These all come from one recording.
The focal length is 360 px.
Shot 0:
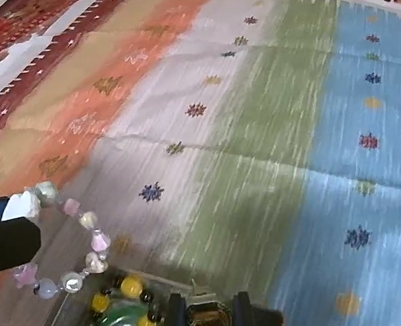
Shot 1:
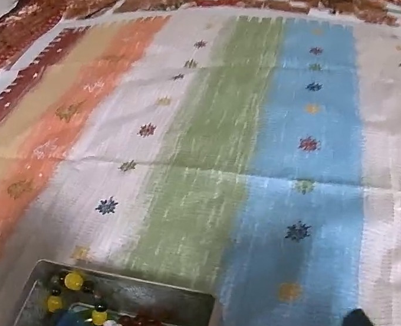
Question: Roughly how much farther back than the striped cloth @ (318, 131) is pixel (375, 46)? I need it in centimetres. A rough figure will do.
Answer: Approx. 14 cm.

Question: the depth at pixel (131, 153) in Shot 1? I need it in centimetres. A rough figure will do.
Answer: Approx. 42 cm.

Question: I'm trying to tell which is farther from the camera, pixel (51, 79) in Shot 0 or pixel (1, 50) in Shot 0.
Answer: Pixel (1, 50) in Shot 0.

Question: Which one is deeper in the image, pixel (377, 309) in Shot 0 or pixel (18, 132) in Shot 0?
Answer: Pixel (18, 132) in Shot 0.

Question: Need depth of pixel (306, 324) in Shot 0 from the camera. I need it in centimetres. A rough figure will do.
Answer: Approx. 24 cm.

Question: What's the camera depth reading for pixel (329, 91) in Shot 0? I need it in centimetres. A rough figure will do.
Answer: Approx. 41 cm.

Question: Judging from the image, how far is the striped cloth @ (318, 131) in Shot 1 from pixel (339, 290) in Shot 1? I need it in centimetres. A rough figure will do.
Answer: Approx. 20 cm.

